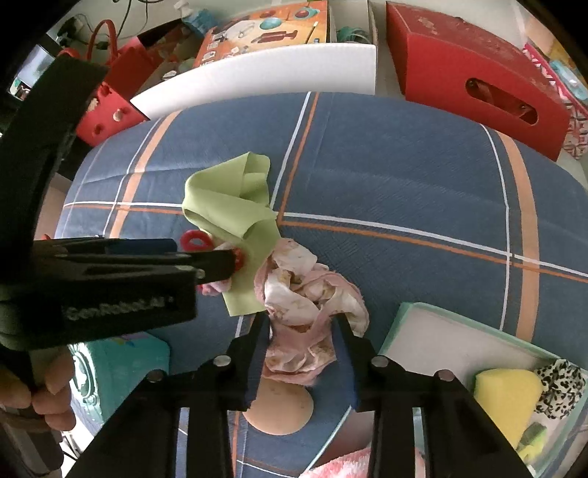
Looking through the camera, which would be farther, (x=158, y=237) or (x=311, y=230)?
(x=158, y=237)

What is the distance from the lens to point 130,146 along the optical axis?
249mm

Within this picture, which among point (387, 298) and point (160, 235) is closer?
point (387, 298)

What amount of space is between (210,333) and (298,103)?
23.2cm

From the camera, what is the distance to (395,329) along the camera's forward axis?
117 millimetres

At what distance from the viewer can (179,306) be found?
7.0 centimetres

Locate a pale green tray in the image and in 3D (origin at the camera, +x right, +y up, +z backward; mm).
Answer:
[434,331], at (89, -47, -124)

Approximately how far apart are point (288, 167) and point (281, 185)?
1.7 centimetres

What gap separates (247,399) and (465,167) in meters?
0.222

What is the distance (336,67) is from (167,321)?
285 millimetres

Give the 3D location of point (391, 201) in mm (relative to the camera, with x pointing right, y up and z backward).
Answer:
(70, 43, -153)

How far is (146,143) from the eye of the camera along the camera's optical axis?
0.780 feet

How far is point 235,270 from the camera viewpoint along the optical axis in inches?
5.91

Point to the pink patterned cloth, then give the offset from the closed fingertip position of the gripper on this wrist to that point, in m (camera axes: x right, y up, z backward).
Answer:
[305, 324], offset (0.003, 0.001, 0.007)

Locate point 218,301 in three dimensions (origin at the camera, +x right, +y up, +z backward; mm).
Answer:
(-61, -33, -166)

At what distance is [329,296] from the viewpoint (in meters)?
0.128

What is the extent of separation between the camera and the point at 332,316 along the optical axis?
121mm

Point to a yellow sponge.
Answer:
(507, 401)

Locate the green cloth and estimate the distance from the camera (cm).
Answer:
(228, 199), 13.5 cm

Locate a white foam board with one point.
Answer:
[265, 77]

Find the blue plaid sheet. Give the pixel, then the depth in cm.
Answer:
(404, 177), 15.5 cm

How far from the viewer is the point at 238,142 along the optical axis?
0.642ft

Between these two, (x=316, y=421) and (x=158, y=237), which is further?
(x=158, y=237)
